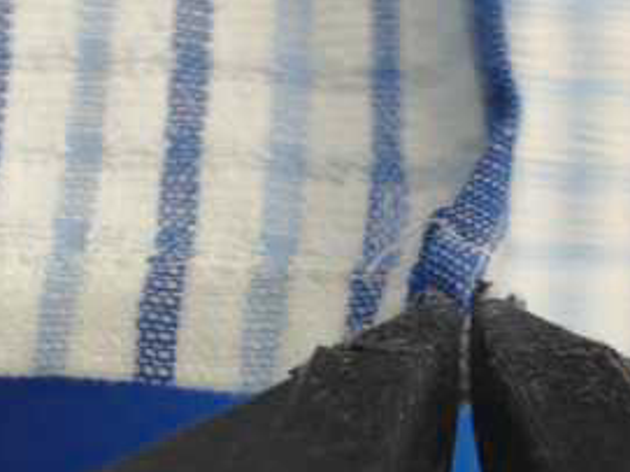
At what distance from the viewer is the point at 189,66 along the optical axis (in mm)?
219

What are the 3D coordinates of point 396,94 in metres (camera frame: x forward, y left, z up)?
(0.213, -0.012, 0.020)

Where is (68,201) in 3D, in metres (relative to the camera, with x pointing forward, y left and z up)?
(0.213, 0.035, 0.005)

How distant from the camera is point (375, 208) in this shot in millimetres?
210

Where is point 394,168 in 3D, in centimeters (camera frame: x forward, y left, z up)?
(21.1, -1.1, 1.0)

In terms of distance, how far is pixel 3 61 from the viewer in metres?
0.219

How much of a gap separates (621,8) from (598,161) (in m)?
0.025

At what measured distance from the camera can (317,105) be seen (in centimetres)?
21.7

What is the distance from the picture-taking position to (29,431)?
0.219 metres

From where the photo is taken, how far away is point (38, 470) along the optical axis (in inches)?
8.58

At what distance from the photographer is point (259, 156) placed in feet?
0.708

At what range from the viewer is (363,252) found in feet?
0.685

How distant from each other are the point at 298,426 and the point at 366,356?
0.021 meters

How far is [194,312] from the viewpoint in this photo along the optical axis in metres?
0.209

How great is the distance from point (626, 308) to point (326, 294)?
0.154 ft

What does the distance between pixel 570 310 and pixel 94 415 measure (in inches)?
2.85

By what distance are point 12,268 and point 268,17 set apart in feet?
0.172

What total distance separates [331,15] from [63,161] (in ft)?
0.146
